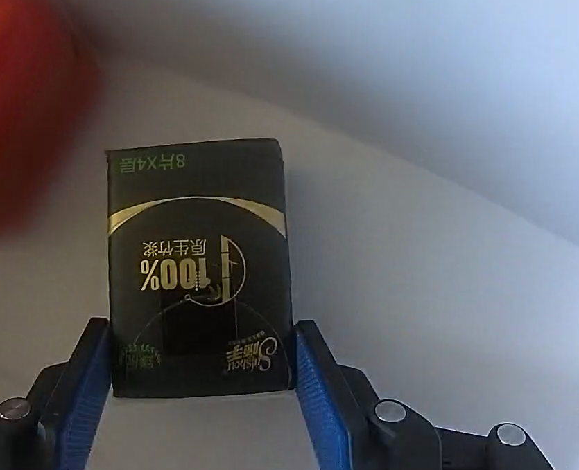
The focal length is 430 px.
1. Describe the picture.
A gripper's two blue-and-black fingers are on either side of a dark pack with gold and green printing on a pale surface, with a blurry red object at the left edge.
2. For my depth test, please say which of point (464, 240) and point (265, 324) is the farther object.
point (464, 240)
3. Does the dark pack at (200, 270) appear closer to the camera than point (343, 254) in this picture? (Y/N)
Y
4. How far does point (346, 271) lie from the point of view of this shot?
13.7 cm
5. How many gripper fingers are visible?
Two
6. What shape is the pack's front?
The front of the pack is rectangular.
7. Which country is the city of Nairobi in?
Kenya
